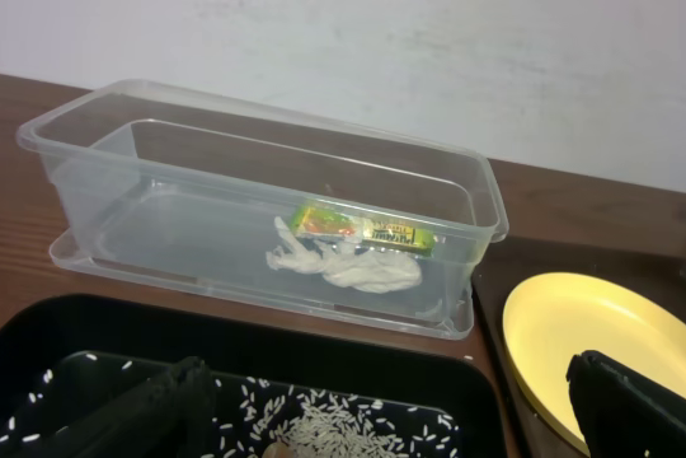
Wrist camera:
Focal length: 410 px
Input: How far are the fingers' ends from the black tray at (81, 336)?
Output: 23.3 centimeters.
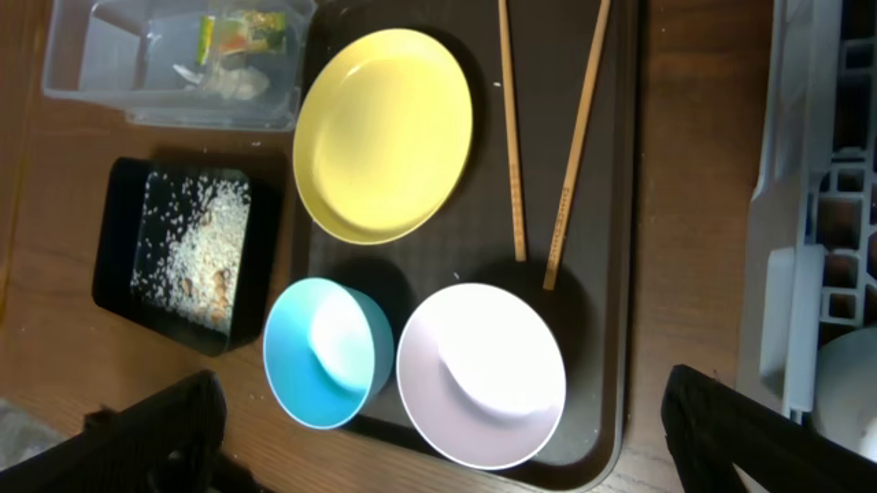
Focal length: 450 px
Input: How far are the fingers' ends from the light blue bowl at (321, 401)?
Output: 31.9 centimeters.
